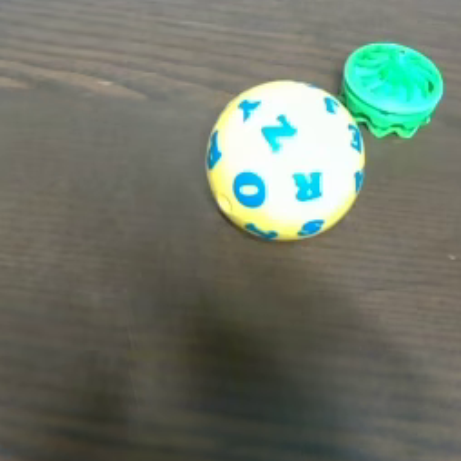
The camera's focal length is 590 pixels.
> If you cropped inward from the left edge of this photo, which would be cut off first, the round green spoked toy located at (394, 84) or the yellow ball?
the yellow ball
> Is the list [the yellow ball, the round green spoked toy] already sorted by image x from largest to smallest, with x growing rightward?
no
